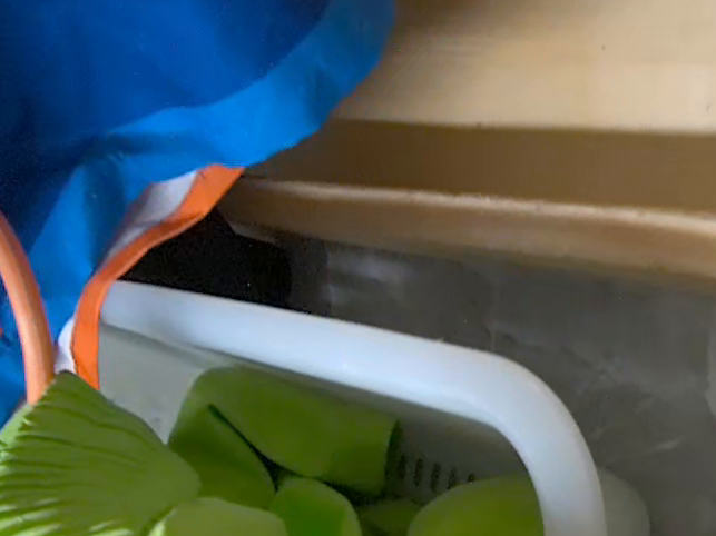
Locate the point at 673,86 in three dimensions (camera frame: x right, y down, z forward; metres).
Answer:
(0.104, -0.058, 0.241)

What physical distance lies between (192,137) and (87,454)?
88mm

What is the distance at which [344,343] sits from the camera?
0.659ft

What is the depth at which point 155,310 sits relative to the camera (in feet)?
0.866

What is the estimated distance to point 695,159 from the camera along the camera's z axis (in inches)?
9.06

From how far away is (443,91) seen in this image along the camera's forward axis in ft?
1.052

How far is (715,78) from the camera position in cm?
23.0

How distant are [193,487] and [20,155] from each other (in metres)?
0.107

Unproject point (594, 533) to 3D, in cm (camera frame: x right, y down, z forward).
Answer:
(4.8, 5.2, 14.7)

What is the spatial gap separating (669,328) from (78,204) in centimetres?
19.0

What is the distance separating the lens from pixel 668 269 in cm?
18.6

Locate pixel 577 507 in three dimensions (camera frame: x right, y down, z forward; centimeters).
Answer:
(4.5, 4.7, 14.9)

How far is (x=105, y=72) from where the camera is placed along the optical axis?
0.242 meters

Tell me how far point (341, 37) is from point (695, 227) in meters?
0.108

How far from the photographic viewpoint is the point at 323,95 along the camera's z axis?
230 mm

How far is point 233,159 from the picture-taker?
9.71 inches
